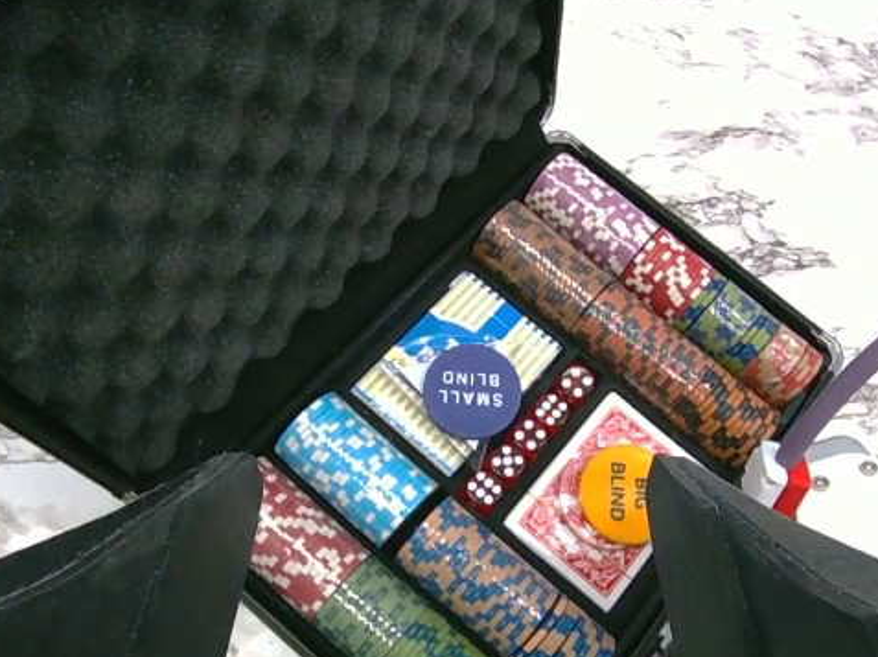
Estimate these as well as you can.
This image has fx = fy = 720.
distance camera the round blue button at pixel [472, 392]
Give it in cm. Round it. Around 35 centimetres.
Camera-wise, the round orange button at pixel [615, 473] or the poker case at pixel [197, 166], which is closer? The closer one is the poker case.
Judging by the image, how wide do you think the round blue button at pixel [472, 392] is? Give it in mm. About 46 millimetres.
